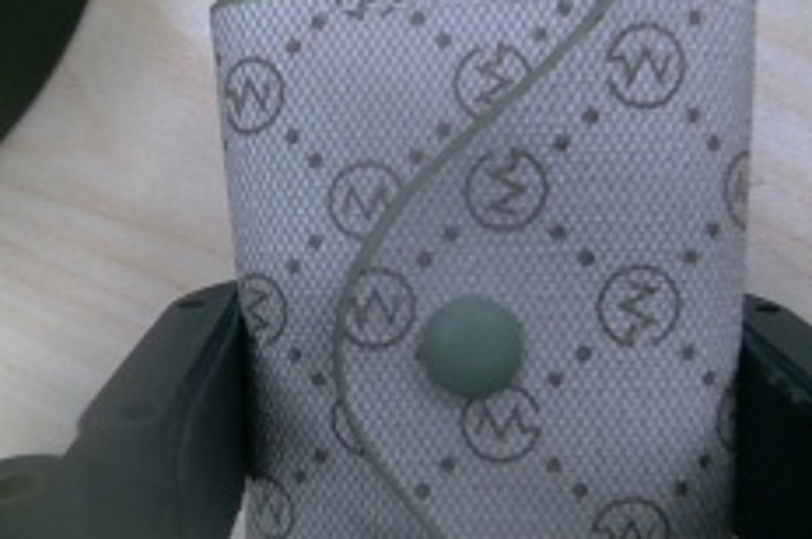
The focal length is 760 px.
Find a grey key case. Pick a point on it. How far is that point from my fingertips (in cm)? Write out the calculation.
Where the fingertips would meet: at (461, 334), depth ≈ 11.2 cm
Grey key case: at (484, 397), depth ≈ 7.8 cm
Forward = object depth − fingertip depth = 7.8 − 11.2 = -3.4 cm
Right of the fingertips ≈ 0.0 cm
Down from the fingertips ≈ 0.5 cm
Distance = √(forward² + right² + down²) = √((-3.4)² + 0.0² + 0.5²) = 3.4 cm
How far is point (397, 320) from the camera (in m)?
0.08
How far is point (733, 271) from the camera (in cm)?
7.7
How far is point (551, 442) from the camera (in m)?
0.08
